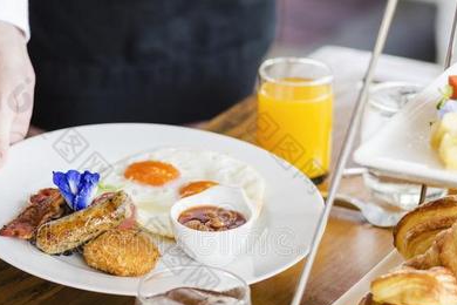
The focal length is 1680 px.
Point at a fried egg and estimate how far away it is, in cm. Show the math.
Pixel: (177, 181)
Edges: (101, 185), (258, 174)
Apparent size = sqrt((258 - 101)^2 + (185 - 174)^2) = 157 px
Real size: about 13.5 cm
Depth = focal length * real size / apparent size = 1680 * 13.5 / 157 = 144.5 cm
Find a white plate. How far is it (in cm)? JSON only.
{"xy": [100, 155], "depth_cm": 147.4}
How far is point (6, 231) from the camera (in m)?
1.299
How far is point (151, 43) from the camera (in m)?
1.928
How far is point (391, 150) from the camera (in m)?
1.111
